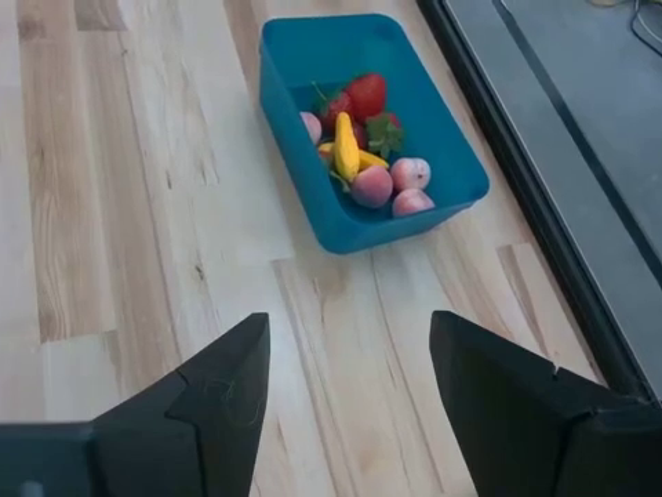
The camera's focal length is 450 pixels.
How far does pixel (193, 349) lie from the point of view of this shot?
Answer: 28.8 centimeters
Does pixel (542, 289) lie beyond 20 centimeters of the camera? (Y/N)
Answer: Y
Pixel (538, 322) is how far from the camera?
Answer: 37.9 centimeters
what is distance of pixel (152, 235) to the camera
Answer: 31.2 centimeters
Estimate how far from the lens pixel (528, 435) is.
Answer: 6.8 centimeters
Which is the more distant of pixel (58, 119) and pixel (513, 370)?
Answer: Pixel (58, 119)
